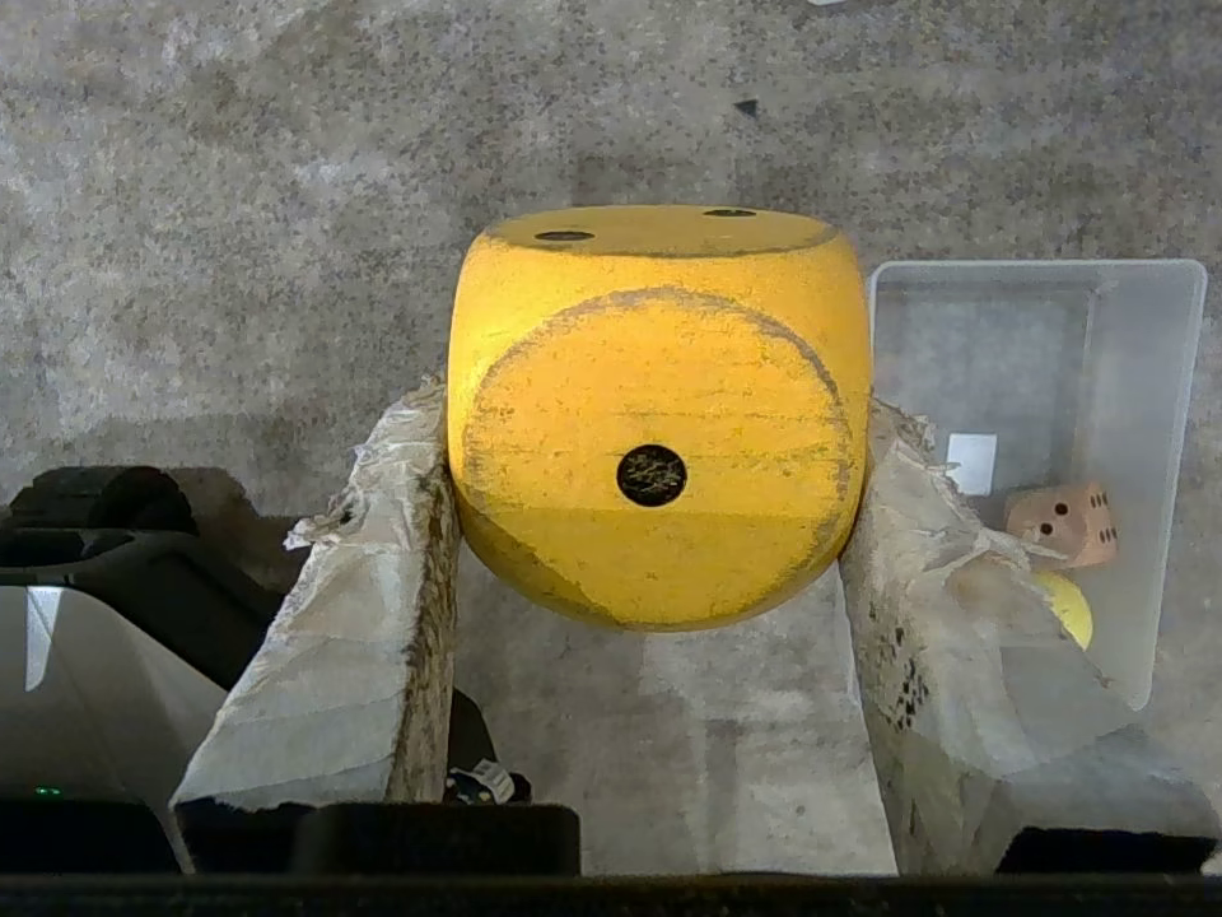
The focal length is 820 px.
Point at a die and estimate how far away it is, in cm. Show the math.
Position in the image: (1062, 520)
Edges: (1056, 486), (1065, 567)
Size in the image = √((1065 − 1056)² + (567 − 486)²) = 81 px
Actual size ≈ 5.0 cm
Depth = focal length × actual size / size in the image = 820 × 5.0 / 81 = 50.6 cm
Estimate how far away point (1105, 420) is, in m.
0.511
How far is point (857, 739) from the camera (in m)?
0.585
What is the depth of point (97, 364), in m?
0.567
